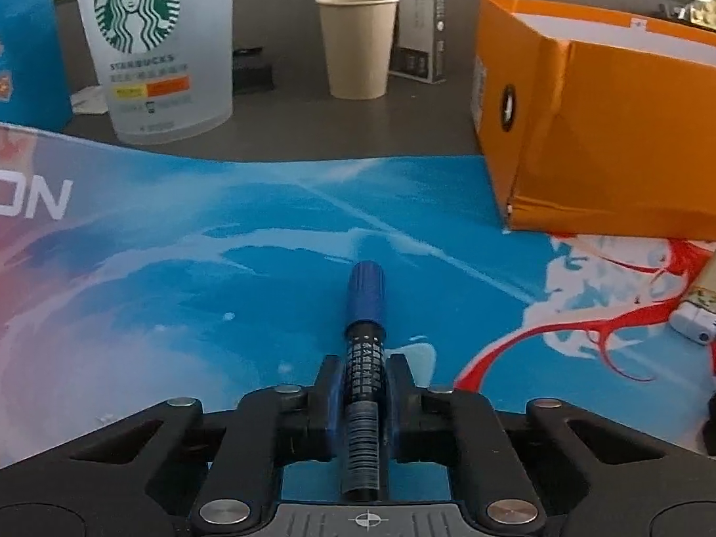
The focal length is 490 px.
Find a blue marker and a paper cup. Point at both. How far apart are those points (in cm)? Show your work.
Blue marker: pixel (364, 316), depth ≈ 15.6 cm
Paper cup: pixel (358, 46), depth ≈ 40.6 cm
Difference across the image ≈ 20.0 cm
Depth difference = 40.6 − 15.6 = 25.0 cm
Straight-line distance = √(difference across the image² + depth difference²) = √(20.0² + 25.0²) = 32.0 cm
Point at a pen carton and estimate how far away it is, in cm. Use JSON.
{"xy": [420, 7], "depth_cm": 44.0}
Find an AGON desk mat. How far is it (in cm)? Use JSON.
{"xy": [120, 270], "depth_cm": 22.6}
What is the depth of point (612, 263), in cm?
22.9
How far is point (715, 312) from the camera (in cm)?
18.1
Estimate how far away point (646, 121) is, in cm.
20.8
